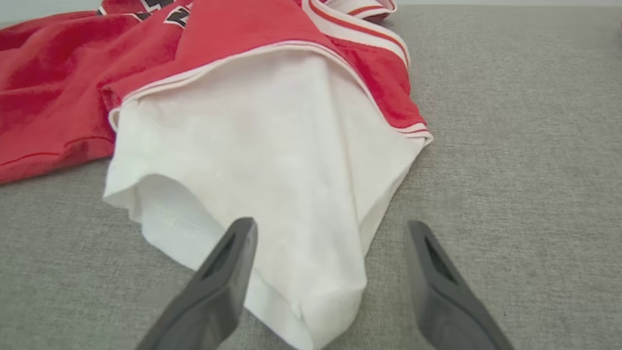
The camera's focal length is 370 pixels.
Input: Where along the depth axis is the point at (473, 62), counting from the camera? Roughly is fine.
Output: 0.25 m.
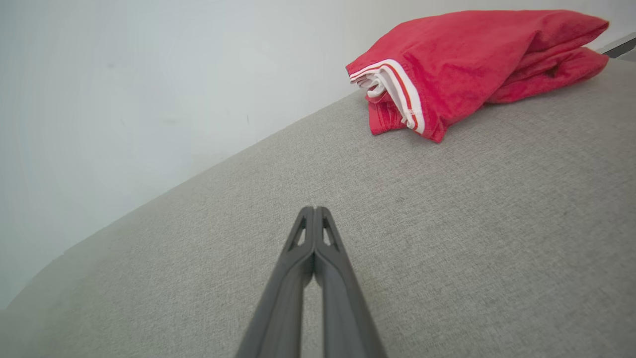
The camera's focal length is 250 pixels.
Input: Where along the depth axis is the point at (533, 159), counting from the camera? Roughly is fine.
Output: 0.18 m.
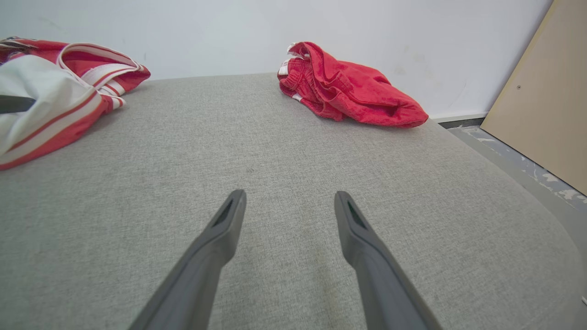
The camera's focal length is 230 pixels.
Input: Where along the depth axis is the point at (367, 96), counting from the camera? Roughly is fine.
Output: 0.27 m.
